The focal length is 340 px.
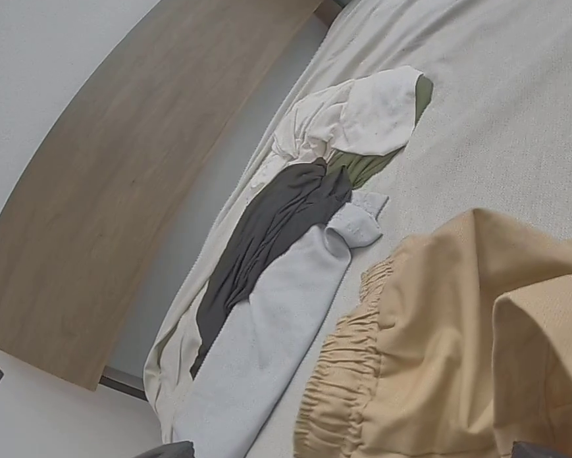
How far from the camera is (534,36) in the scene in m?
0.28

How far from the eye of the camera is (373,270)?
230mm

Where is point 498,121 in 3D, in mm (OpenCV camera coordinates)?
(190, -106, 273)

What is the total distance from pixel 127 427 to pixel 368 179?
36.58 inches

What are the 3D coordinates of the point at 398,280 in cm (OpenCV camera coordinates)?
(5.3, 2.4, 15.3)

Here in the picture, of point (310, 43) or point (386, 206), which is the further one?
point (310, 43)

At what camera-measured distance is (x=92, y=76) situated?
0.84 m

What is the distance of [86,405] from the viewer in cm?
80.6

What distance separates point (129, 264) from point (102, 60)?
0.57 metres

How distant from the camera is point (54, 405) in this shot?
769 millimetres

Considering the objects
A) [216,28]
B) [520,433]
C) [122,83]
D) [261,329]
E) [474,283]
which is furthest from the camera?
[216,28]

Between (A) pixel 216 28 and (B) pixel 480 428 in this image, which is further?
(A) pixel 216 28

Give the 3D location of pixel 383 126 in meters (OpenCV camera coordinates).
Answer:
(0.120, -0.133, 0.417)

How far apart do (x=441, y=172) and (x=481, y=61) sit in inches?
6.52

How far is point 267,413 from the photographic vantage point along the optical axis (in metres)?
0.32

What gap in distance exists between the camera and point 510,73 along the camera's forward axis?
0.29 m

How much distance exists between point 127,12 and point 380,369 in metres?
1.20

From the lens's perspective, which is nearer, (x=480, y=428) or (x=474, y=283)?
(x=480, y=428)

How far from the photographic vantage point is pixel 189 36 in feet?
3.12

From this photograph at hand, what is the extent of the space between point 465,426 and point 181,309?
70.3 centimetres

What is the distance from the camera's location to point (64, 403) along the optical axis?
2.565ft

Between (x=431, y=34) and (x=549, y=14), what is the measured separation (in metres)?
0.22

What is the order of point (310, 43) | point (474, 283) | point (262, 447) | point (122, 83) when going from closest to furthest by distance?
point (474, 283) < point (262, 447) < point (122, 83) < point (310, 43)
